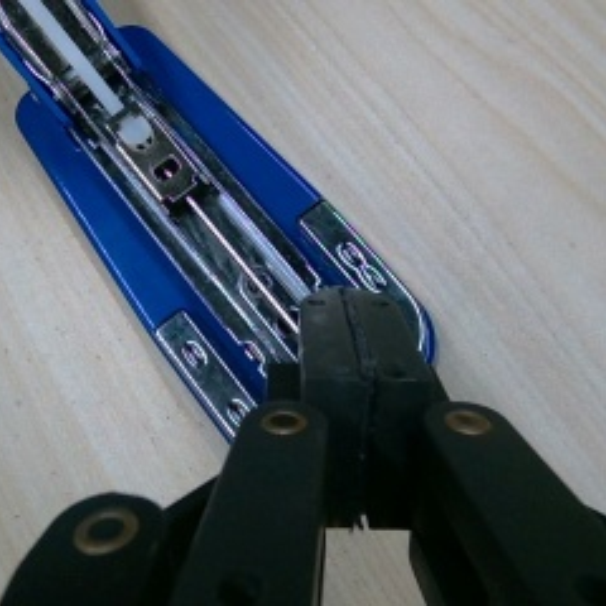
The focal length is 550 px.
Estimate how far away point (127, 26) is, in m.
0.17
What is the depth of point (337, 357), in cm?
8.2
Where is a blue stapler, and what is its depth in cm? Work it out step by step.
Position in the image: (215, 233)
Opposite edges: (99, 251), (256, 137)
Span in pixels = sqrt((256 - 99)^2 + (251 - 137)^2) = 194 px
Actual span ≈ 5.3 cm
Depth = focal length * actual span / span in pixels = 550 * 5.3 / 194 = 15.0 cm
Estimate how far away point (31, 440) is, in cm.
14.1
